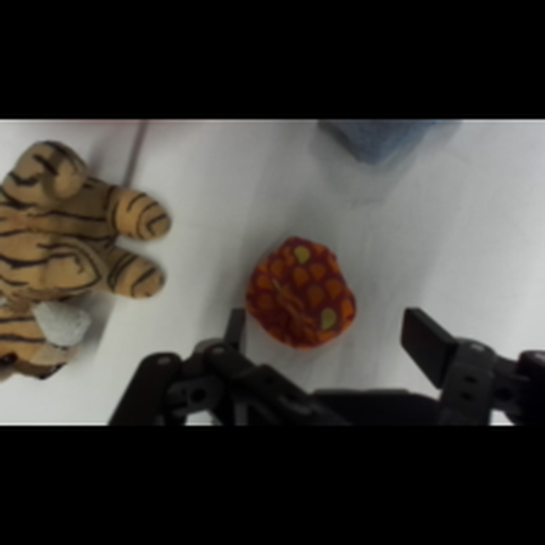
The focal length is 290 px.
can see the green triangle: Nope.
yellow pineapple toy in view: Nope.
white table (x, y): column 463, row 232
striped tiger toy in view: Yep.
